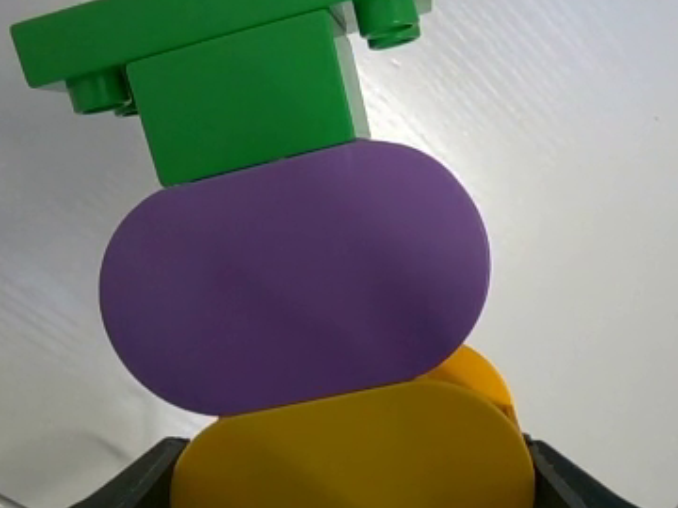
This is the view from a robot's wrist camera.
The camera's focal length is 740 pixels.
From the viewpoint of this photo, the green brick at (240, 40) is 4.4 in away.
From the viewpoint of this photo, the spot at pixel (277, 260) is 4.5 in away.
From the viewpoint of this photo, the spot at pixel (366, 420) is 4.6 in away.
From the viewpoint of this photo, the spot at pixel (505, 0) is 12.0 in away.
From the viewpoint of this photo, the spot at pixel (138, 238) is 4.6 in away.
